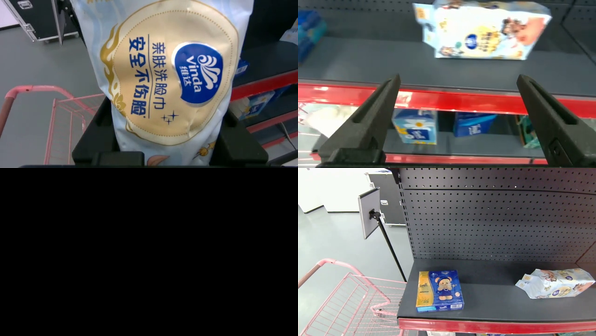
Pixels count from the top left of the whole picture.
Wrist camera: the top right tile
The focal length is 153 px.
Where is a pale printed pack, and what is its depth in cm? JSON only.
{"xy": [481, 30], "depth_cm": 28.5}
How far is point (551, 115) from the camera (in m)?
0.084
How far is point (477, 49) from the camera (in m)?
0.313
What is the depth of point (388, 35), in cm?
39.3
